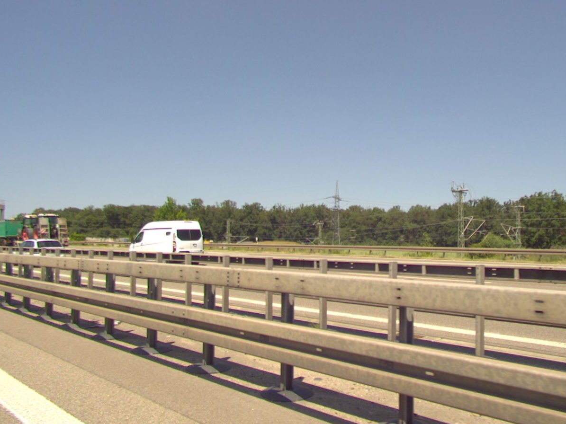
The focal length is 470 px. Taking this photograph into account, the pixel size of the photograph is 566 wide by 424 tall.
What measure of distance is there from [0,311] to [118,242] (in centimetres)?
5437

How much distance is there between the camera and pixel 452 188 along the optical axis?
55938 millimetres

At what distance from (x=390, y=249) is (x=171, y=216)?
38.9m

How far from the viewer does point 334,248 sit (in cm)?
3554

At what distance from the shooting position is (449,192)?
55.8m

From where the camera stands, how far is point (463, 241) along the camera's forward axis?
5480cm

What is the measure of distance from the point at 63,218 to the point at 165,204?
16152 millimetres

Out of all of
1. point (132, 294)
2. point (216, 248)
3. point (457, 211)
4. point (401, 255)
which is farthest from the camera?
point (457, 211)

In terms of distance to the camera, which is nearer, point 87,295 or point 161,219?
point 87,295

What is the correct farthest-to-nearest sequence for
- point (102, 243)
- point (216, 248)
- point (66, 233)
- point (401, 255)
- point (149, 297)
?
point (102, 243), point (66, 233), point (401, 255), point (216, 248), point (149, 297)

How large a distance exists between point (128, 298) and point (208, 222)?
1091 centimetres

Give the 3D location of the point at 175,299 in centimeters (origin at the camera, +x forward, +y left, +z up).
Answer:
(1253, 272, -219)

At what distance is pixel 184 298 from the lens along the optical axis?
1279 cm

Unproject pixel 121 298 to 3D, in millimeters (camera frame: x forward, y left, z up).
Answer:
(12958, 4177, -2213)

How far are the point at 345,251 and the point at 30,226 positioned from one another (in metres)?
35.8

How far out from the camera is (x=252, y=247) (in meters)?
42.8

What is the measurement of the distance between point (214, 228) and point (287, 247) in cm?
1682

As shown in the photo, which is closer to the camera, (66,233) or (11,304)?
(11,304)

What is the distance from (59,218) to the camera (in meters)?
49.4

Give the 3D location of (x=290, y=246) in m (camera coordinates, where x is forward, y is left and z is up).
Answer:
(39.25, -0.67, -2.83)

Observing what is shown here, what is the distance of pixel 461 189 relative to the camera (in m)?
55.1

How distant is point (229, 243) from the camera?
23.6 metres

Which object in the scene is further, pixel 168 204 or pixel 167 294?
pixel 168 204
